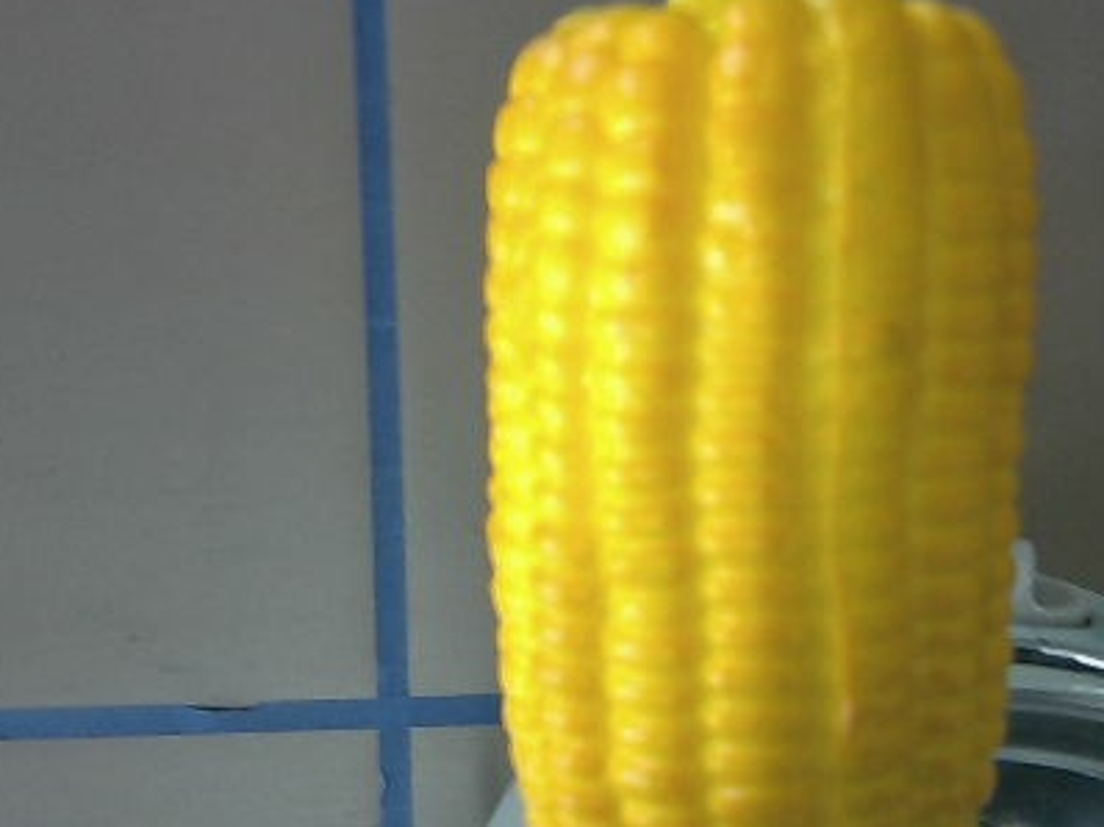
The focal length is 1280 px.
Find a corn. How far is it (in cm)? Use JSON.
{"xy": [764, 209], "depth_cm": 10.4}
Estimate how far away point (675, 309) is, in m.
0.107
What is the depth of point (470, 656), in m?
0.399
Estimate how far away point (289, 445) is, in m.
0.394
